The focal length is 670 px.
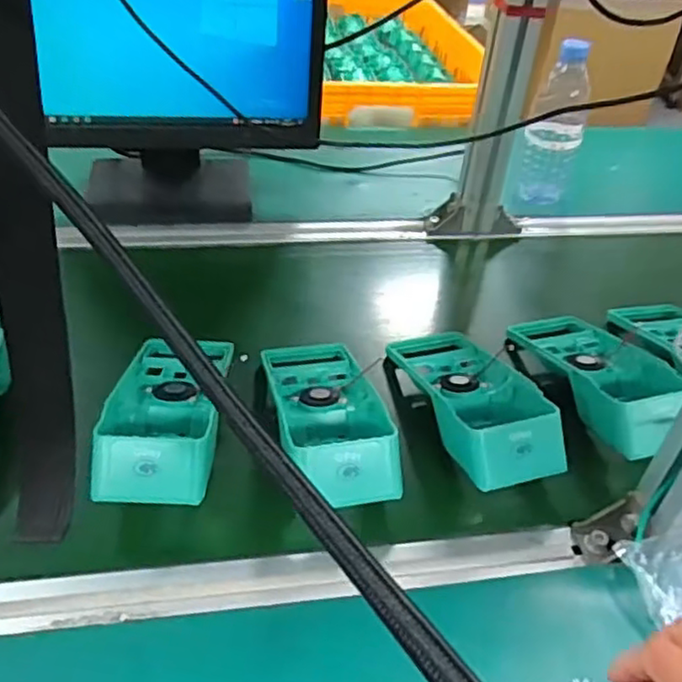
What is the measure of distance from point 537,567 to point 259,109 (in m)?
0.57

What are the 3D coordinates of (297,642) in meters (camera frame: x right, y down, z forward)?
(-0.027, 0.188, 0.416)

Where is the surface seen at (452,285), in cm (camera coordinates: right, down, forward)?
(14.4, -7.2, 86.3)

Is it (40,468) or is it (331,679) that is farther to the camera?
(331,679)

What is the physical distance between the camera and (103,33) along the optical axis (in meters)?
0.71

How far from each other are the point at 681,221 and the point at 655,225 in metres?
0.03

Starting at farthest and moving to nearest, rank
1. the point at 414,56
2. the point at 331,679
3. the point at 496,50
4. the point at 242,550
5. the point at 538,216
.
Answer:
the point at 414,56
the point at 538,216
the point at 496,50
the point at 242,550
the point at 331,679

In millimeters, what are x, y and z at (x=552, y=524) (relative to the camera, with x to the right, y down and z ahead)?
(159, 137, 502)

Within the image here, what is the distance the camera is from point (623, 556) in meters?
0.45

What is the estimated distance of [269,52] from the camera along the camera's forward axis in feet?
2.39

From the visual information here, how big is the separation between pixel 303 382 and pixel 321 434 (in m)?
0.06

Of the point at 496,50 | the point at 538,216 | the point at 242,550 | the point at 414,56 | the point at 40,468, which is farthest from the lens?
the point at 414,56

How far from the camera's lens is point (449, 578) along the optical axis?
0.46m

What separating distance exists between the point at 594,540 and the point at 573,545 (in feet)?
0.05

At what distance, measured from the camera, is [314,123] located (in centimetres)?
79.8

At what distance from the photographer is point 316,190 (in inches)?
36.36

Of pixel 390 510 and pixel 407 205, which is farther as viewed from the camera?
pixel 407 205

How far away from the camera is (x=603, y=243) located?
0.79m

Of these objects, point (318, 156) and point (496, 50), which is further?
point (318, 156)

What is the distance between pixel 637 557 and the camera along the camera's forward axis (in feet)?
1.47

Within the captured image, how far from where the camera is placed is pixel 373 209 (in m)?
0.94

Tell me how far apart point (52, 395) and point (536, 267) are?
61.7 centimetres

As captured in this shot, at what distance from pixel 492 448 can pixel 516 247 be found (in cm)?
38.2
